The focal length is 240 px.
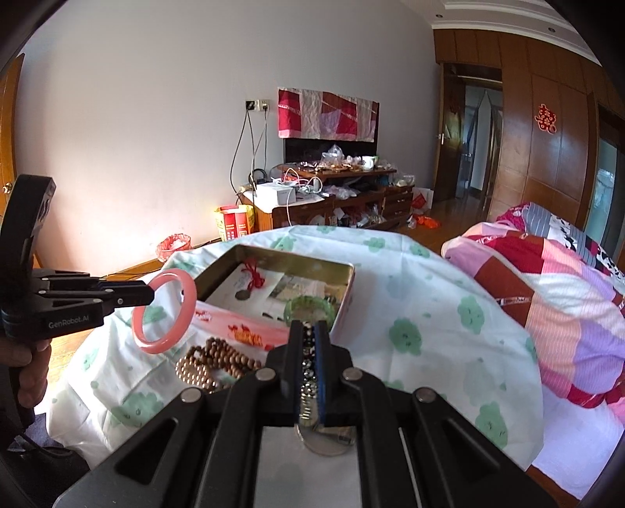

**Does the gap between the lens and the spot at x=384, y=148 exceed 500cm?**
No

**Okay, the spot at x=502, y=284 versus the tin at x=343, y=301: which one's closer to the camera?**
The tin at x=343, y=301

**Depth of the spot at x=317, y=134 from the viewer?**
148.9cm

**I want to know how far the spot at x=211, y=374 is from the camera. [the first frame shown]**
22.7cm

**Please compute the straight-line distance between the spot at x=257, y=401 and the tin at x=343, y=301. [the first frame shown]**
20.9cm

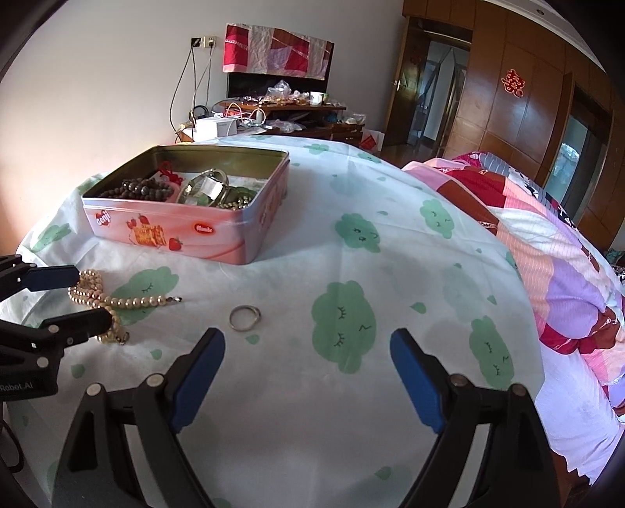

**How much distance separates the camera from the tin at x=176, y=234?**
16.6cm

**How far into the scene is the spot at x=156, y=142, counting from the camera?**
113.7cm

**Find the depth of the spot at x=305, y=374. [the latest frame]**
12.2cm

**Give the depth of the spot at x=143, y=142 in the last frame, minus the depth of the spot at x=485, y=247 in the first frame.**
54.4cm

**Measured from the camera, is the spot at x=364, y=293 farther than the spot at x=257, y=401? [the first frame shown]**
Yes

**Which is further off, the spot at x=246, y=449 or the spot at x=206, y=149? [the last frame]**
The spot at x=206, y=149

